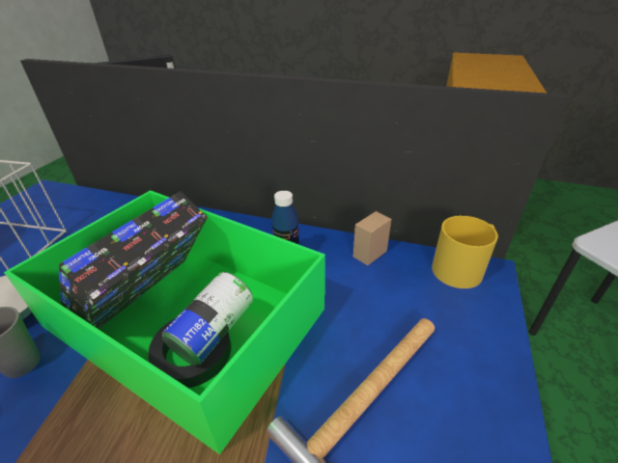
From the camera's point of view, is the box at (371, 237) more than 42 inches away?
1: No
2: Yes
1
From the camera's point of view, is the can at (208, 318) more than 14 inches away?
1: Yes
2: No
1
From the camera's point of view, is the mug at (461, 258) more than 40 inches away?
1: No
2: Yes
1
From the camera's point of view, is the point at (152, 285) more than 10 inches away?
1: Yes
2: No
1
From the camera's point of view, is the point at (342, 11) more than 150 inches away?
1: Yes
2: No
2
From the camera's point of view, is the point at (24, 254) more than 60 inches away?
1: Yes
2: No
2
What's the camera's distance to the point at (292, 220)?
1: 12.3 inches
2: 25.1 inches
2
